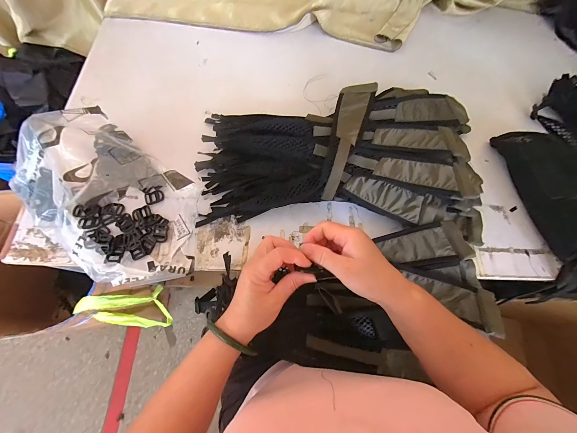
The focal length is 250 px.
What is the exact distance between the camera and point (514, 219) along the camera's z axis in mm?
515

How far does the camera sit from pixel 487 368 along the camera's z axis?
274 millimetres

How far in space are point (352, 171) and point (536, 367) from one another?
152.1cm

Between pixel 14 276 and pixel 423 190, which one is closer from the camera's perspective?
pixel 423 190

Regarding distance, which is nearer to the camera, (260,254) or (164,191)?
(260,254)

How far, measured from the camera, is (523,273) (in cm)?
47.8

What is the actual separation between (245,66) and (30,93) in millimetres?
648

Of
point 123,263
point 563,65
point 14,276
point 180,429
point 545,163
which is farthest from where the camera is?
point 14,276

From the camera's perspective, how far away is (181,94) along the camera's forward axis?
1.972ft

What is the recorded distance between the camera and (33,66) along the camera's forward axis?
0.80 meters

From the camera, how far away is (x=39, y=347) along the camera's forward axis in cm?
104.8

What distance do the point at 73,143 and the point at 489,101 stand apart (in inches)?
37.17

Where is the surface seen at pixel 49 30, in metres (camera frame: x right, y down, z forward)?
(-0.804, -0.628, 0.840)

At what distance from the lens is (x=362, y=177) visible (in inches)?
18.81

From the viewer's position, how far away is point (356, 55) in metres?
0.68

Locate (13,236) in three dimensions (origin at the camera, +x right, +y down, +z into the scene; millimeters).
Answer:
(-528, 38, 478)

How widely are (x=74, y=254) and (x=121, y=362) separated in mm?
896

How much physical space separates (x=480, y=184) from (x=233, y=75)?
612 mm

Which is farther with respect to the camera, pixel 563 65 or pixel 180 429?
pixel 563 65

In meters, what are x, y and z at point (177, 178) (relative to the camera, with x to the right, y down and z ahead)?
(-0.209, -0.071, 0.467)

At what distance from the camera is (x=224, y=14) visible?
27.46 inches

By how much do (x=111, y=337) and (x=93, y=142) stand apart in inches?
37.75

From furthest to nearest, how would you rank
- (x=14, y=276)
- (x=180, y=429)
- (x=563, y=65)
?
1. (x=14, y=276)
2. (x=563, y=65)
3. (x=180, y=429)
